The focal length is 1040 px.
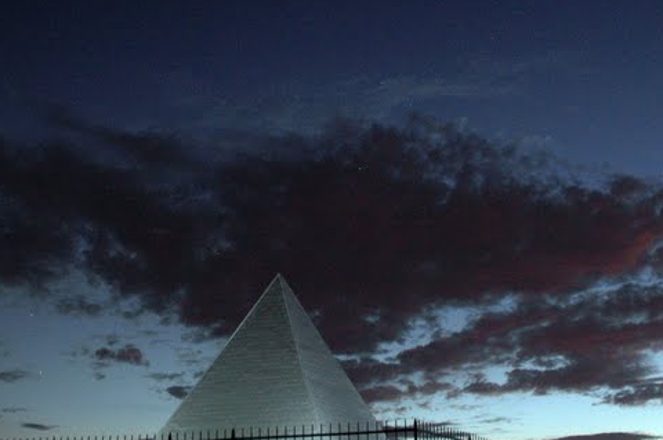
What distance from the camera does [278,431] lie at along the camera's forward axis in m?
21.1

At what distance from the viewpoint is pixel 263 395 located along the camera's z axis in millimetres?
21902

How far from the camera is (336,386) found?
23293 mm

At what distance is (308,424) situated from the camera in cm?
2092

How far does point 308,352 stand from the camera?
23114 mm

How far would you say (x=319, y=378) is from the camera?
74.1 ft

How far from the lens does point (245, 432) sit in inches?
844

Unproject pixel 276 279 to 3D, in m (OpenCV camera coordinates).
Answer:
(-1.30, 1.43, 24.71)

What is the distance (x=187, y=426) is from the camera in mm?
22149

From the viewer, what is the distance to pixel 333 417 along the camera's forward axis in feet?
72.1

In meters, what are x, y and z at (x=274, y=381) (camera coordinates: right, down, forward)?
(-1.22, 3.42, 22.07)

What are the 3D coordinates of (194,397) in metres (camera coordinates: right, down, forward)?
(-2.99, 3.89, 22.69)
